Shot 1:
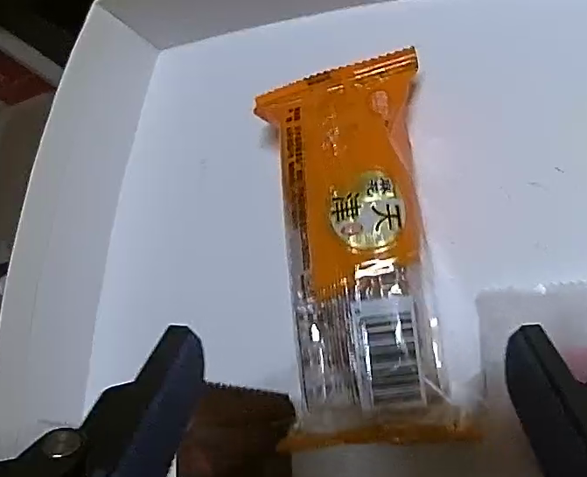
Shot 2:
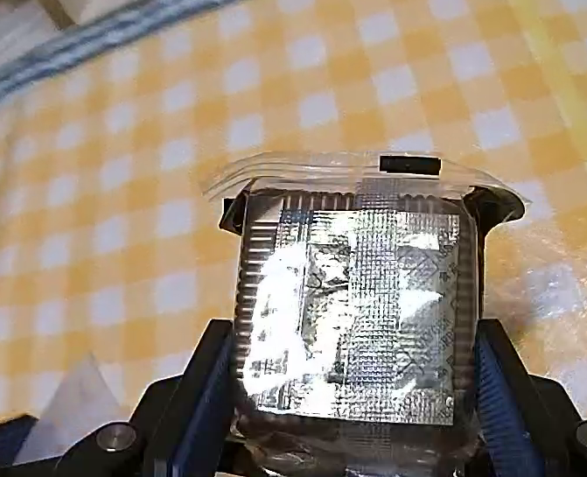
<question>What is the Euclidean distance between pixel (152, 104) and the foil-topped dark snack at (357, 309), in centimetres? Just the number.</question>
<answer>23</answer>
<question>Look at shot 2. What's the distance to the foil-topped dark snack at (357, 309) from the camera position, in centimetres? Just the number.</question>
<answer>11</answer>
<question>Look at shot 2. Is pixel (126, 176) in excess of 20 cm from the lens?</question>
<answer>Yes.</answer>
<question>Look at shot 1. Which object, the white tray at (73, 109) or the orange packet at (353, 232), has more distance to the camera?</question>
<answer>white tray</answer>
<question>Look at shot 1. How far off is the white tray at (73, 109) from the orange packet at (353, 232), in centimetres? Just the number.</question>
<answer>16</answer>
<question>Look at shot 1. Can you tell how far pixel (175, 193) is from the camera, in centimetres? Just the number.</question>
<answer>25</answer>
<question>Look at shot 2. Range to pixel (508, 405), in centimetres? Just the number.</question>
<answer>9</answer>
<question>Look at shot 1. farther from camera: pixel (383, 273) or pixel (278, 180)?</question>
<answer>pixel (278, 180)</answer>
